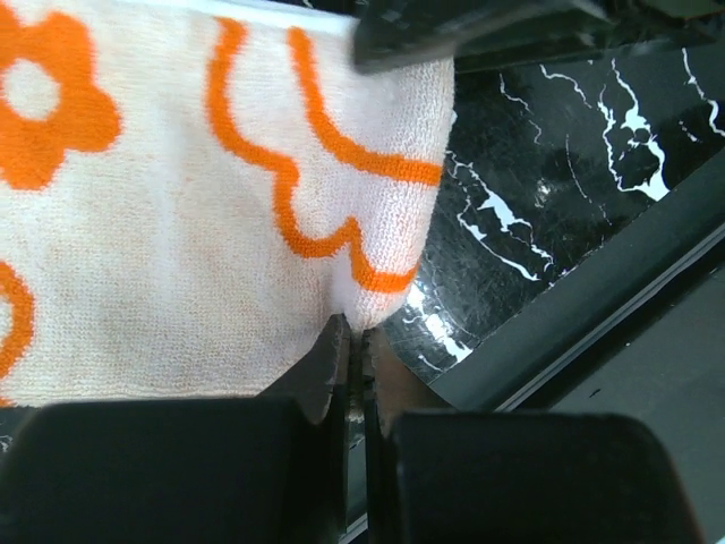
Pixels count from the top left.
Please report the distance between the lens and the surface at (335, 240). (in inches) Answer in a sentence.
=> The z-distance from the camera to the surface at (335, 240) is 5.7 in.
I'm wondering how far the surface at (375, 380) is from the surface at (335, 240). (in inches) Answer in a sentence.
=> The 3D distance between the surface at (335, 240) and the surface at (375, 380) comes to 2.5 in.
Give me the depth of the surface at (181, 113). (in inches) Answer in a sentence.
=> From where the picture was taken, the surface at (181, 113) is about 5.3 in away.
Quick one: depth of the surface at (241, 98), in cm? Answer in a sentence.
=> Measured from the camera, the surface at (241, 98) is 13.5 cm away.
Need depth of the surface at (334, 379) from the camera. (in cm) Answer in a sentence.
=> Along the camera's viewing axis, the surface at (334, 379) is 9.2 cm out.
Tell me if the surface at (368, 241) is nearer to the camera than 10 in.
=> Yep.
